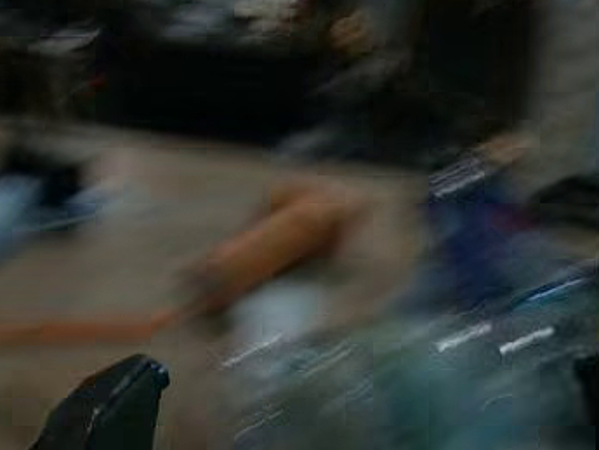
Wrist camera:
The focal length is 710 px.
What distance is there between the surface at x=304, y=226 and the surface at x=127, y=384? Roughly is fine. 0.35 m
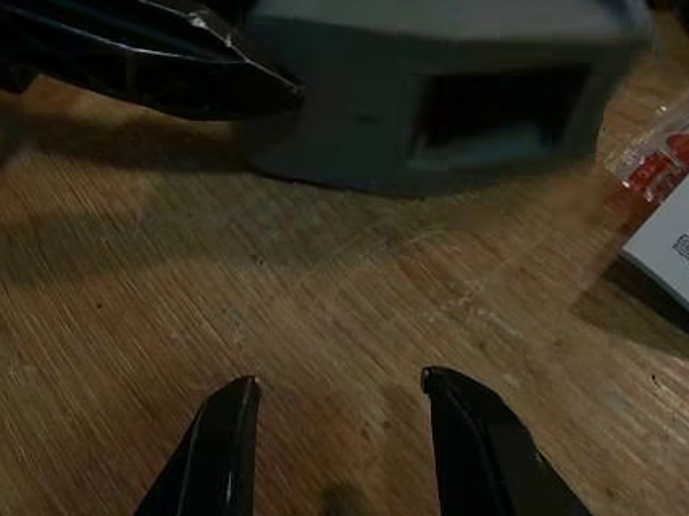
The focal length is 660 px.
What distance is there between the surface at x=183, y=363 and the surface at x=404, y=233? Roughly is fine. 0.07 m
